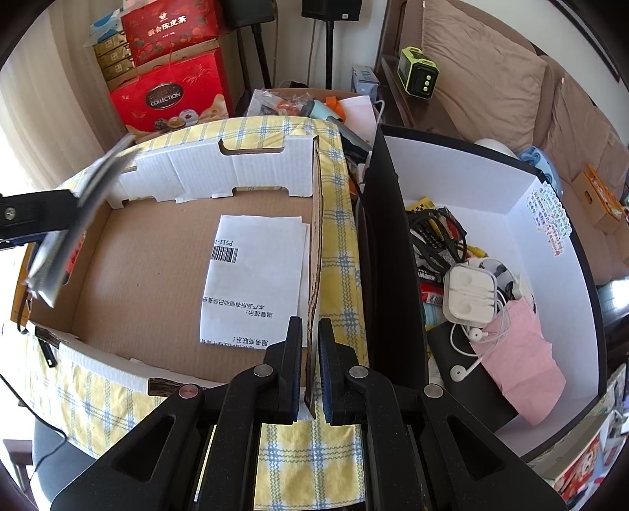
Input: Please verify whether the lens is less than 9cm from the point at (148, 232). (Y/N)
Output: N
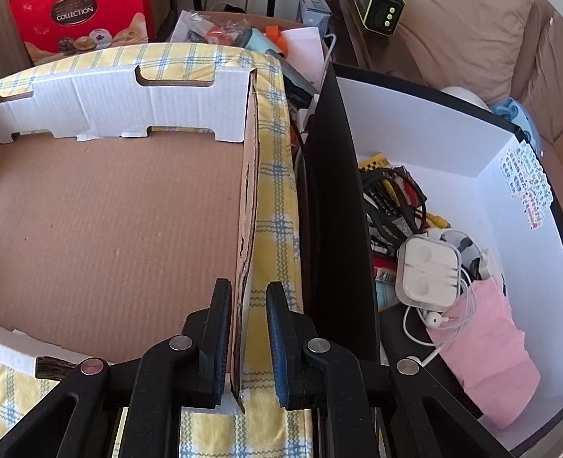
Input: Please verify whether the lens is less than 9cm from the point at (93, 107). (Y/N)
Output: N
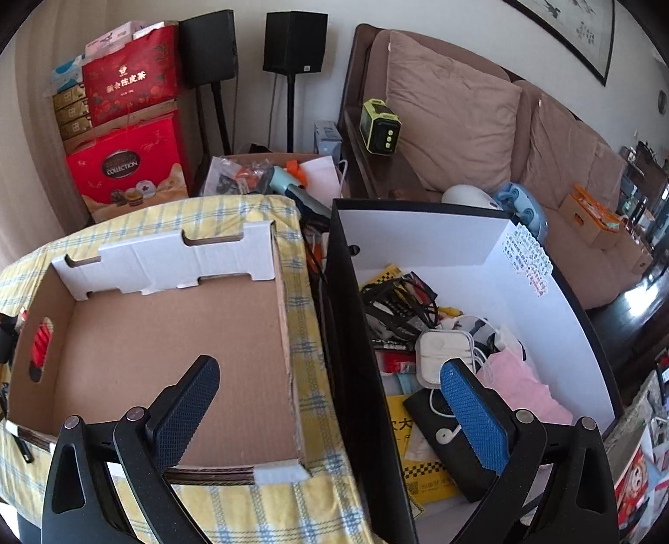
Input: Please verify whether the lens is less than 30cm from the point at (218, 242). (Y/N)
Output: Y
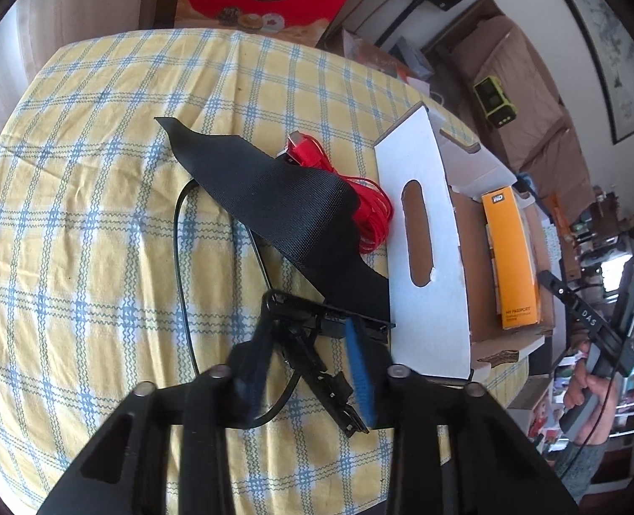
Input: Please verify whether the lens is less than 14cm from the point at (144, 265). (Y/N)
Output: Y
